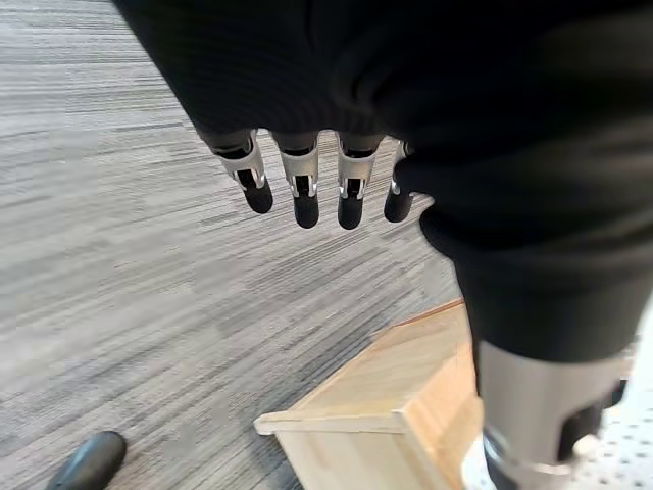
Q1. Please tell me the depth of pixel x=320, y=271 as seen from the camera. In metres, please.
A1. 0.756 metres

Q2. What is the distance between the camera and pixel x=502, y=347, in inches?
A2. 2.5 inches

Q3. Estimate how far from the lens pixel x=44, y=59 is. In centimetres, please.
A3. 63.5 centimetres

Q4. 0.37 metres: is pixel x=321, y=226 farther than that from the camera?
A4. Yes

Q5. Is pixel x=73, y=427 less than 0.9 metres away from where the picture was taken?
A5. Yes

